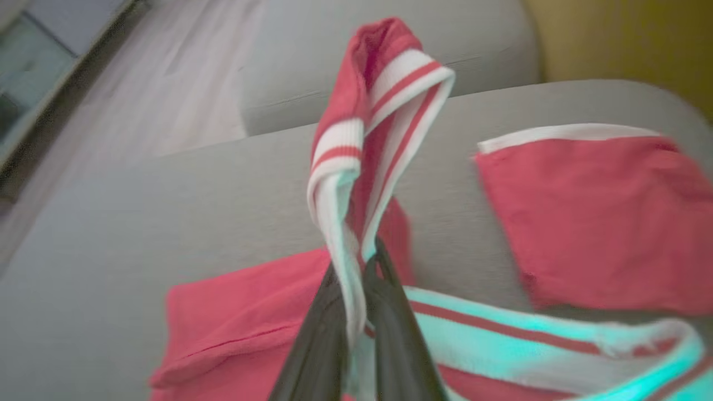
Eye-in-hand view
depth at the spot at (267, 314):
0.238 m
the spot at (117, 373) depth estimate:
0.282 m
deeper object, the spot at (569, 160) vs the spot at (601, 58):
the spot at (601, 58)
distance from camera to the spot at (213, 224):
0.329 m
